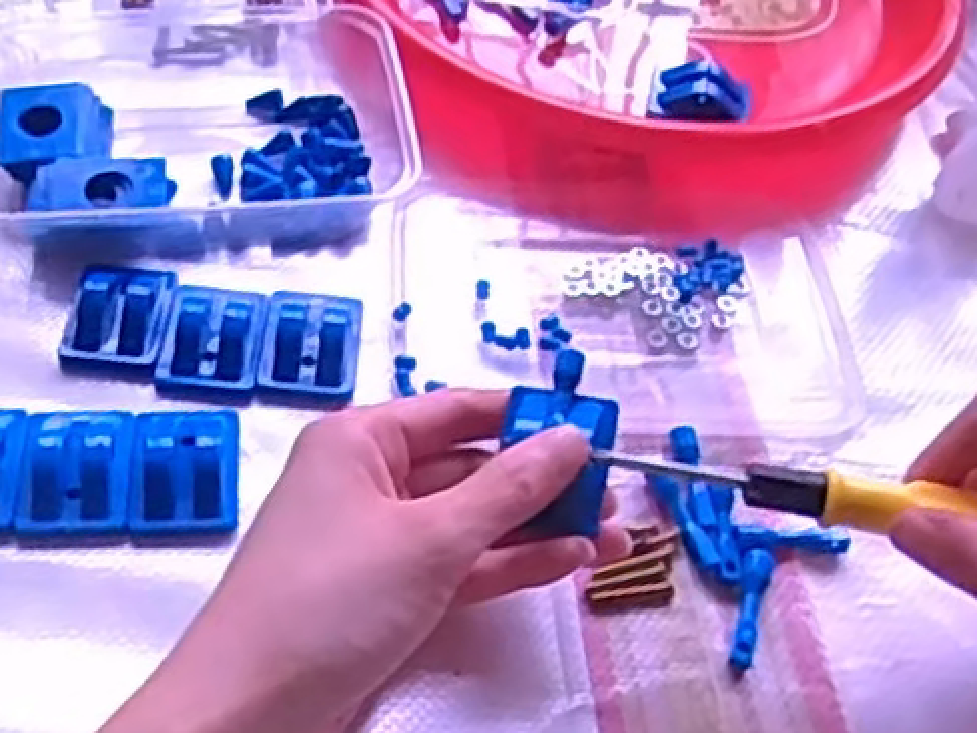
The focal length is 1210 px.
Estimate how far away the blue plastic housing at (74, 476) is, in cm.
38.3
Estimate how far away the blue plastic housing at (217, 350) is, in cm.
42.3
